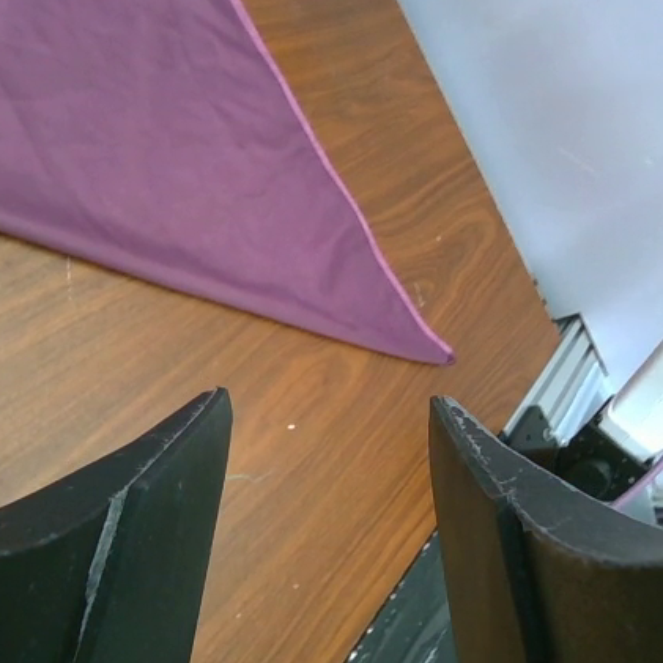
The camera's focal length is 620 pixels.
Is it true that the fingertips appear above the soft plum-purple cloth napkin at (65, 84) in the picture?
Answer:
no
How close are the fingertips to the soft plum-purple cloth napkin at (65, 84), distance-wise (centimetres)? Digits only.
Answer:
35.9
